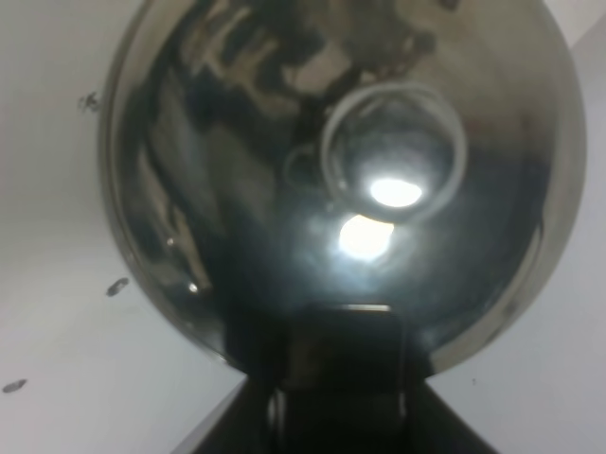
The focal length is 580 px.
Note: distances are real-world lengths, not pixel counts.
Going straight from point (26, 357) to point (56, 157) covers 0.134 metres.
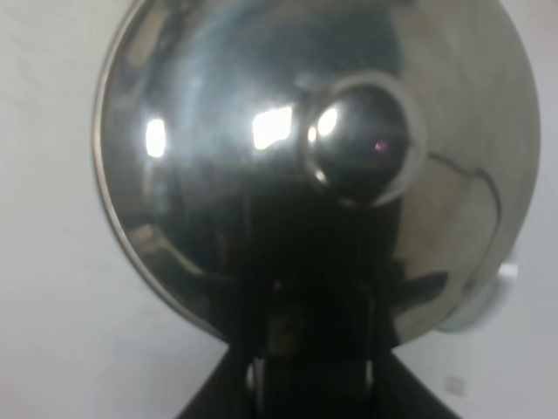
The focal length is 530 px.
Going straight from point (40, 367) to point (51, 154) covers 0.100 metres.
